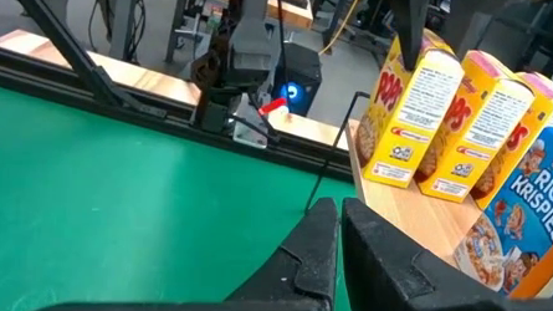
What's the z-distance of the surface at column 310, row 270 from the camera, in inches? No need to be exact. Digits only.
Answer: 3
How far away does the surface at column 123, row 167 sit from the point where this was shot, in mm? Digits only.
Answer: 500
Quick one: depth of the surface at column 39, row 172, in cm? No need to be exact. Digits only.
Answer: 45
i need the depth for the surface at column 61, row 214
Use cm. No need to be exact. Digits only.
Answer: 42
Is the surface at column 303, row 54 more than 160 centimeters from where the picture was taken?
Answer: yes
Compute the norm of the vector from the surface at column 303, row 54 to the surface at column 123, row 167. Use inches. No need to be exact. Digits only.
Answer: 75
